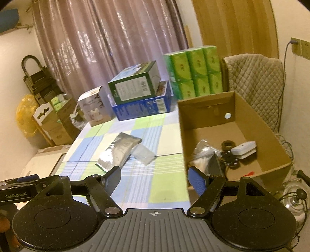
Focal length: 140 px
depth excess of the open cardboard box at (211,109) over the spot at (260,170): 164mm
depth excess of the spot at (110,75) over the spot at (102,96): 853mm
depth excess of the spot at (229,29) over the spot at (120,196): 139mm
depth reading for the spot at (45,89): 1528mm
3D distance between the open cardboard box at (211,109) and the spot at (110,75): 1467mm
